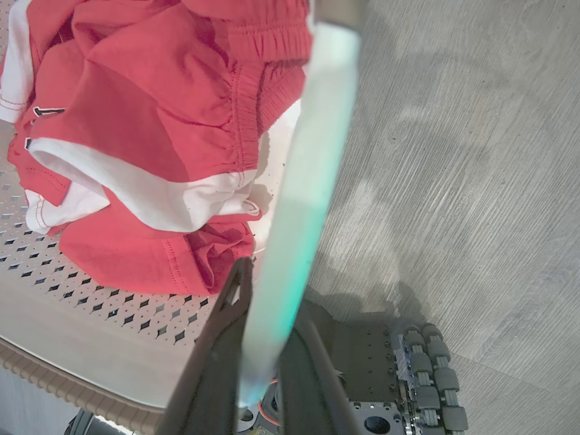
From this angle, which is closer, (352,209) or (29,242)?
(29,242)

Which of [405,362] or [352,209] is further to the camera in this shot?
[352,209]

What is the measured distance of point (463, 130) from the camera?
35.9 centimetres

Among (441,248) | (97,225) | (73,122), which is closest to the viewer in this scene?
(73,122)

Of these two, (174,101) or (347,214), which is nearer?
(174,101)

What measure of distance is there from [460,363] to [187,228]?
455mm

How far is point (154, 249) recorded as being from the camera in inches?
6.87

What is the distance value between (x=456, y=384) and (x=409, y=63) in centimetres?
34.1

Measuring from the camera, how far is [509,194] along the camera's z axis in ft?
1.210

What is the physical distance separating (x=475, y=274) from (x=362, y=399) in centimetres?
21.8

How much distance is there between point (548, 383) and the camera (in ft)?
1.412

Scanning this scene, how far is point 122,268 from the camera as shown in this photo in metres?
0.174

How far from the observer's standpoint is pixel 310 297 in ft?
1.486

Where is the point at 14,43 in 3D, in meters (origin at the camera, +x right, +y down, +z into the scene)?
(-0.185, -0.119, 0.174)

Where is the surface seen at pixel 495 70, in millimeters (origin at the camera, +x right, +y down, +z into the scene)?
(221, -159, 338)

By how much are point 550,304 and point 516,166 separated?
0.609 ft

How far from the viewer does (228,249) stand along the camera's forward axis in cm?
20.2

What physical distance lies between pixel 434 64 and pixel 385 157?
4.43 inches

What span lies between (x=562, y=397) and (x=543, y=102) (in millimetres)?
400

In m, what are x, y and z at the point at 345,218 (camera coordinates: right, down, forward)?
(0.073, 0.001, 0.412)

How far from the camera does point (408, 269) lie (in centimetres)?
41.8

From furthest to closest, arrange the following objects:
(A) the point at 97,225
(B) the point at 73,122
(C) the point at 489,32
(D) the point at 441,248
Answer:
(D) the point at 441,248 → (C) the point at 489,32 → (A) the point at 97,225 → (B) the point at 73,122

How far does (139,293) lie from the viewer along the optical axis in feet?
0.593
